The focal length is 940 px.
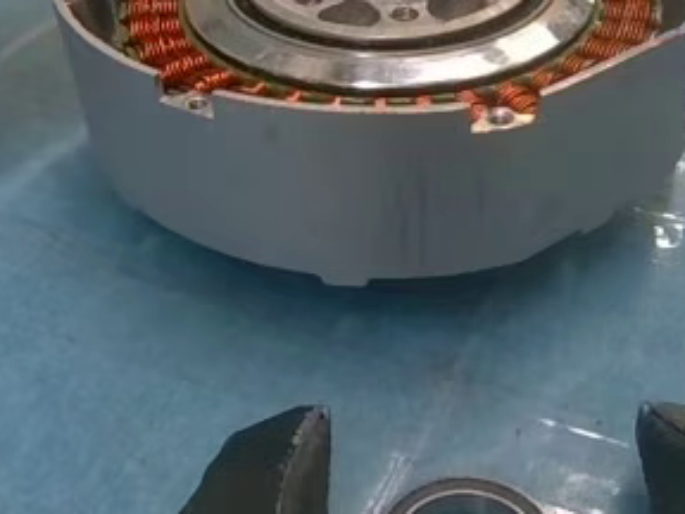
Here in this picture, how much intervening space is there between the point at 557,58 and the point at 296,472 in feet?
0.22

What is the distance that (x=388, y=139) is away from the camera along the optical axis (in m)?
0.10

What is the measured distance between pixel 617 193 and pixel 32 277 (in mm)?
83

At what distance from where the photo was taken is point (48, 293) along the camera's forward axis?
134mm

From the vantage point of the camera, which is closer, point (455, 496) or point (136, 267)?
point (455, 496)

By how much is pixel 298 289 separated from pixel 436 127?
0.04 meters

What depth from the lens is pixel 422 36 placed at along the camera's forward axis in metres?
0.12

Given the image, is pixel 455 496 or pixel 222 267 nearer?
pixel 455 496

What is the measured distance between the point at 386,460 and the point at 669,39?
0.06 meters

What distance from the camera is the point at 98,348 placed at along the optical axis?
0.12 metres

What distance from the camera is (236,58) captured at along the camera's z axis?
12.5 centimetres

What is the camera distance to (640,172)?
0.12m

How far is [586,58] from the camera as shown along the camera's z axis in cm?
12.5

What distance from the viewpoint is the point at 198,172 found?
0.11m

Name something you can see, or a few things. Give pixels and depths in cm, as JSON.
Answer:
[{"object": "motor housing", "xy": [393, 82], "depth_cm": 11.9}]

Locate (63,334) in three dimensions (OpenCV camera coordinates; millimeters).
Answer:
(-38, 11, 128)

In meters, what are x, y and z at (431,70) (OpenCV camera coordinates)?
(0.011, -0.023, 0.120)

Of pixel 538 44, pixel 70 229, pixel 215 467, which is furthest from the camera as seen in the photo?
pixel 70 229
